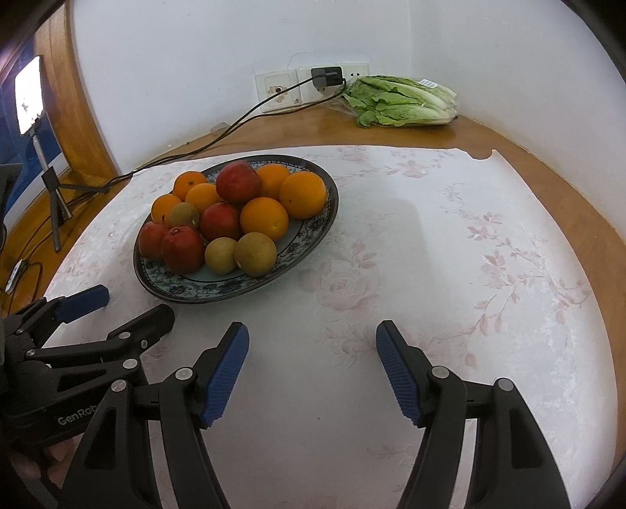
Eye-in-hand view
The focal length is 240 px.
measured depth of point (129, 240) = 20.5 cm
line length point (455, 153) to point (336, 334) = 27.9 cm
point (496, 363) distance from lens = 9.9 cm
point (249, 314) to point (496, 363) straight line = 15.0 cm
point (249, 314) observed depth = 14.0 cm
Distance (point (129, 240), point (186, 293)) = 14.0 cm
